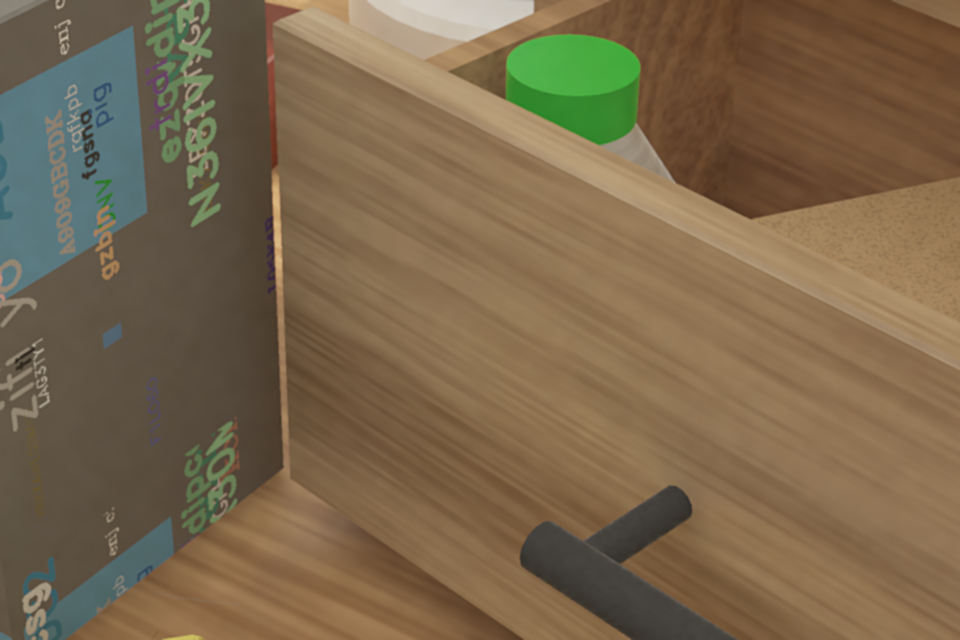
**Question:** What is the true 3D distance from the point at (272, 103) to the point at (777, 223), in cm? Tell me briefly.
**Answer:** Roughly 23.8 cm in a straight line.

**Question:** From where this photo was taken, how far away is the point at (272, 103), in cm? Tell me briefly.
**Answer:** Around 69.3 cm.

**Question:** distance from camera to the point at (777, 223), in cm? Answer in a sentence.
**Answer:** I'd estimate 50.3 cm.

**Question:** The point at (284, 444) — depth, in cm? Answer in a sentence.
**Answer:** It's about 58.4 cm away.

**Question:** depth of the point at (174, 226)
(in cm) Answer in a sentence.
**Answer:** It's 49.9 cm away.

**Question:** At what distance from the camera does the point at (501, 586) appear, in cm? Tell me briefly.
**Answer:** Looks like 49.7 cm.

